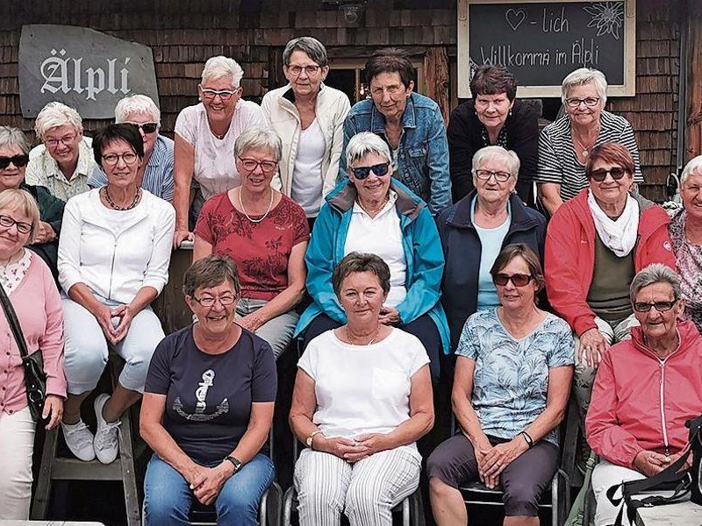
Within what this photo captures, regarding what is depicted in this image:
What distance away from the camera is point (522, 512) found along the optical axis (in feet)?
12.1

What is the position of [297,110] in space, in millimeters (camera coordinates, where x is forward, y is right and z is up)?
(4800, -238, 676)

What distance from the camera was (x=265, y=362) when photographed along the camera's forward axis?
388 centimetres

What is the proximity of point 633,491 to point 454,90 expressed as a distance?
422cm

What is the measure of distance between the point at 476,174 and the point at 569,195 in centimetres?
58

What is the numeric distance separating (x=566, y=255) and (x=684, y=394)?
73 centimetres

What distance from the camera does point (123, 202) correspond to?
14.0 feet

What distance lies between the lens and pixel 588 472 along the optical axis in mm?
3848

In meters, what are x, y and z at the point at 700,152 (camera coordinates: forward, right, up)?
(6.85, 2.20, 0.69)

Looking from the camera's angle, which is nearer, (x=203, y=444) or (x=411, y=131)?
(x=203, y=444)

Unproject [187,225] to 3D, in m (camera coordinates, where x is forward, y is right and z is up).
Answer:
(4.76, -0.72, 0.16)

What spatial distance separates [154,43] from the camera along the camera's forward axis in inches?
285

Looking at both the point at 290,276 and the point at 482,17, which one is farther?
the point at 482,17

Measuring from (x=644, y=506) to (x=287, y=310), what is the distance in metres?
1.69

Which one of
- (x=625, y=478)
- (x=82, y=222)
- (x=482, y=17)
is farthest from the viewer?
(x=482, y=17)

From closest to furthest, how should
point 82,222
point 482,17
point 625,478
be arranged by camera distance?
point 625,478 → point 82,222 → point 482,17

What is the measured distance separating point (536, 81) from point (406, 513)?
13.2 ft

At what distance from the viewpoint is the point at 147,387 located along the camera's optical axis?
12.7 feet

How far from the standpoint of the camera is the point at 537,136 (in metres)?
4.68

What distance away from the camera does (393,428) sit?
3887 mm

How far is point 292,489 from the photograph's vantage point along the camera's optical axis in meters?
3.88

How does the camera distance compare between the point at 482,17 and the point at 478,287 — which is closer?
the point at 478,287

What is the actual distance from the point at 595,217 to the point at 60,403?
213cm
